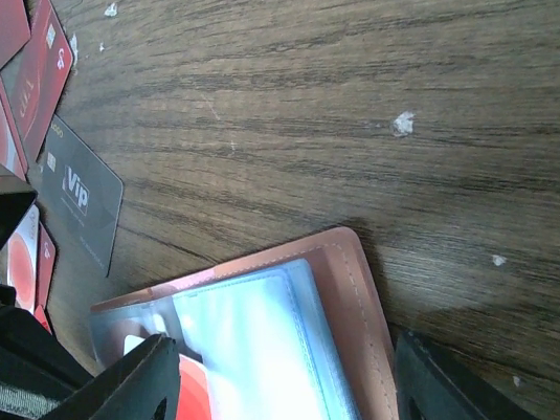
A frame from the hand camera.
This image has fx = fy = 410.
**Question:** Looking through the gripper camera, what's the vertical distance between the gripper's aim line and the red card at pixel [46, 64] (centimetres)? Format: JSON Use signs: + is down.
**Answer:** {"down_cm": -5.1}

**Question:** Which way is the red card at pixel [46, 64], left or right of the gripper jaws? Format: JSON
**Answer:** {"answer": "left"}

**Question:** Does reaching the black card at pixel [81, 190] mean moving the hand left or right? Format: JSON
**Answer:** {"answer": "left"}

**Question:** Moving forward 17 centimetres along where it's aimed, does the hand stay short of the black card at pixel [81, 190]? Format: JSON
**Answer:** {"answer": false}

